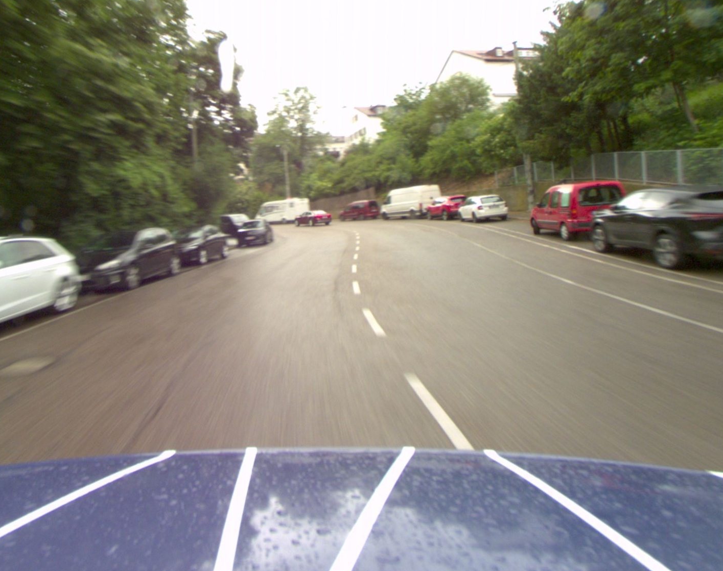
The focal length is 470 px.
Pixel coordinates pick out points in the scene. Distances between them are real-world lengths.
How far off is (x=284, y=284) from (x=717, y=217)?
26.9 feet

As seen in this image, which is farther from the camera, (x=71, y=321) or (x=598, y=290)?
(x=598, y=290)

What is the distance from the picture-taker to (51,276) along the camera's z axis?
699 centimetres

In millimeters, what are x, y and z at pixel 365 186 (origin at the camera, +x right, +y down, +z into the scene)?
(3, -11162, 53198)

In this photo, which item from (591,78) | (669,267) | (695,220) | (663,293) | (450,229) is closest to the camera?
(663,293)

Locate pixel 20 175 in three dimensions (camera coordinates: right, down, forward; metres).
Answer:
(-12.64, -3.90, 14.57)

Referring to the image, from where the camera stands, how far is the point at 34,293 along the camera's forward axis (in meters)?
6.50

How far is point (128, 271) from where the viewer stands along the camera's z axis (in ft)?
32.2

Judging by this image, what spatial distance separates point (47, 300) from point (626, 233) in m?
12.5

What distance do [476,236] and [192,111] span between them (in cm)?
1701

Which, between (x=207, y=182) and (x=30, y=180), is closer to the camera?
(x=30, y=180)

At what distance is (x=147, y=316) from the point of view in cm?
771

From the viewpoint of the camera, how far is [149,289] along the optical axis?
10613 millimetres

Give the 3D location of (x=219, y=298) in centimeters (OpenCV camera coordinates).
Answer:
(-294, 30, 929)

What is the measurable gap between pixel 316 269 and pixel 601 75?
1431 cm

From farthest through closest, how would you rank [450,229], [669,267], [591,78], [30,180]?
[450,229], [591,78], [30,180], [669,267]

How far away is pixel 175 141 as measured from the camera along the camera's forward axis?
2468 cm

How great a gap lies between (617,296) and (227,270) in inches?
392

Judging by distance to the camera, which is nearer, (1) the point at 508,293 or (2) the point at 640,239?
(1) the point at 508,293

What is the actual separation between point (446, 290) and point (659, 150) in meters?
14.5

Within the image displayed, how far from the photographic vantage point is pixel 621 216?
12.5m

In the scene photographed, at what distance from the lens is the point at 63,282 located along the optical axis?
24.0ft

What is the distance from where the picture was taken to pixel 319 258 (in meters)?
16.4
